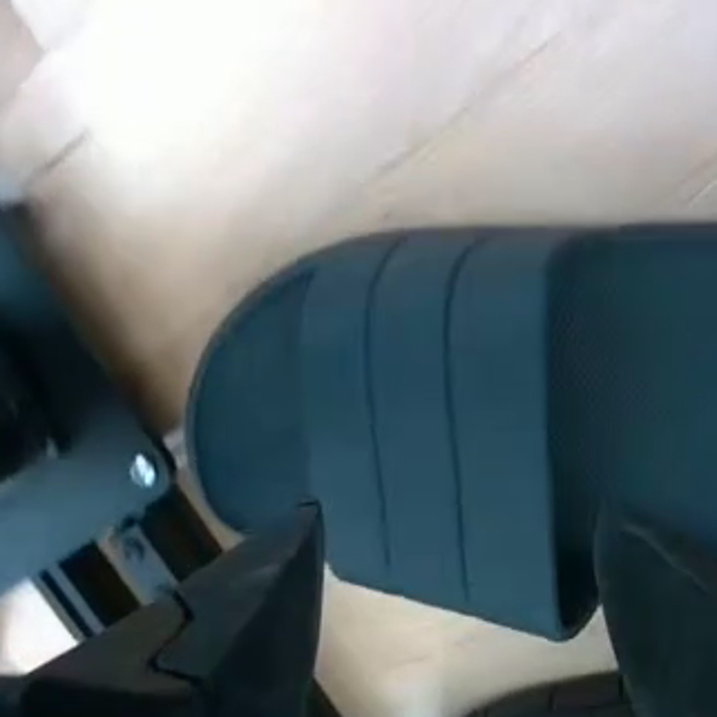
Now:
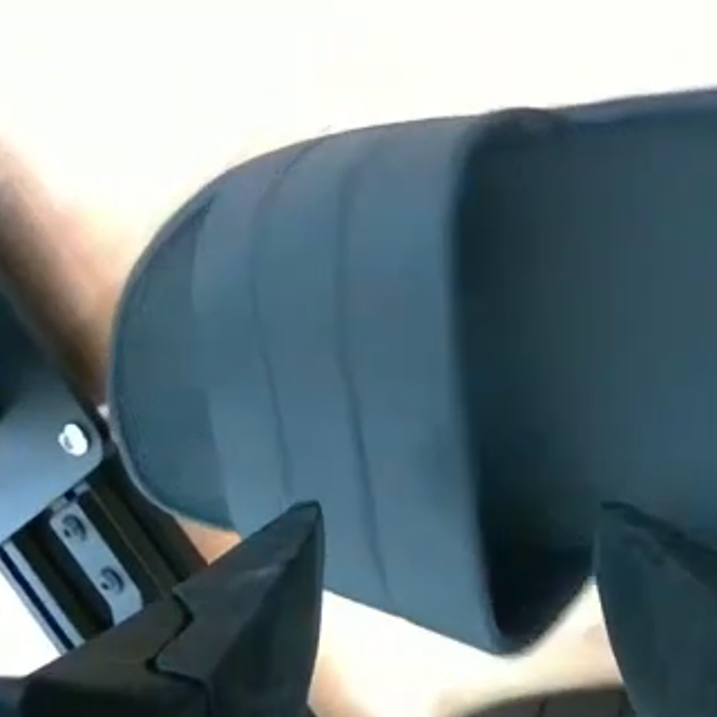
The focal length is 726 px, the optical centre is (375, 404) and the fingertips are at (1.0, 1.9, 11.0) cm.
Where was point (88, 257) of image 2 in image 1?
[150, 304]
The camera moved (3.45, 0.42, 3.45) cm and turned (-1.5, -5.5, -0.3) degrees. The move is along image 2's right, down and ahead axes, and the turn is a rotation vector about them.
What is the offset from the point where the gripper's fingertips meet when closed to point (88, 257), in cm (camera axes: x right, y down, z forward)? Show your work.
Match in image 1: (150, 304)
Lens distortion: small
Without the rotation = (150, 304) rotated by (1.5, 5.5, 0.3) degrees = (224, 286)
Parallax in x = 224 − 88 = 136 px
Pixels from centre = 224 − 375 = -151 px
Depth = (focal length × move right − pixels from centre × move ahead) / parallax = (726 × 3.45 − (-151) × 3.45) / 136 = (2504.7 − (-520.95)) / 136 = 3025.65 / 136 = 22.2 cm
Right of the camera = (x − centre x) × depth / focal length = (88 − 375) × 22.2 / 726 = -8.8 cm
Down from the camera = (y − centre y) × depth / focal length = (257 − 404) × 22.2 / 726 = -4.5 cm
Offset = (right, down, depth) − fingertips = (-8.8, -4.5, 22.2) − (1.0, 1.9, 11.0) = (-9.8, -6.4, 11.2) cm
Between the fingers? no
